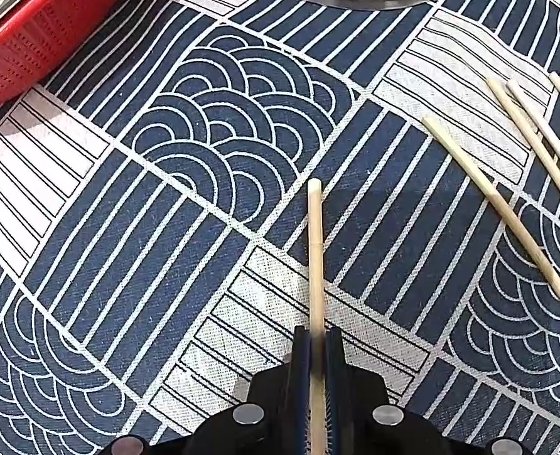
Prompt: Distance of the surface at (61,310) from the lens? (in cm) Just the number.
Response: 13.6

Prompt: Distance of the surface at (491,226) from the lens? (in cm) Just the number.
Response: 13.4

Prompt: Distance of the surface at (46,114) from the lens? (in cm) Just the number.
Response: 15.9

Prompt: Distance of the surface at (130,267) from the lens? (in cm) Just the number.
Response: 13.8

